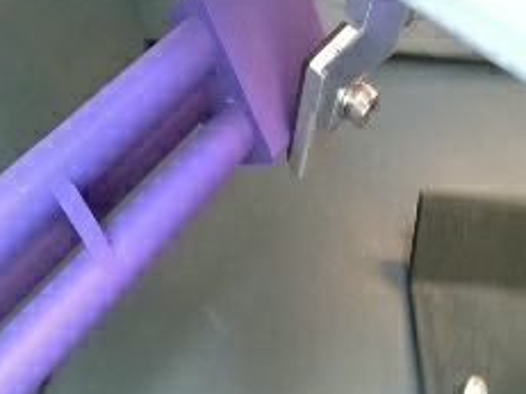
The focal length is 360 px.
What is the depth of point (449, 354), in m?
0.191
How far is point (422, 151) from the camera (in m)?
0.258
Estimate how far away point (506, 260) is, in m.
0.199
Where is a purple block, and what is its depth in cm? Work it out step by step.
Position in the image: (258, 7)
Edges: (218, 74), (317, 18)
Size in the image = sqrt((317 - 218)^2 + (74 - 18)^2) = 114 px
Real size ≈ 4.7 cm
Depth = focal length * real size / size in the image = 360 * 4.7 / 114 = 14.8 cm
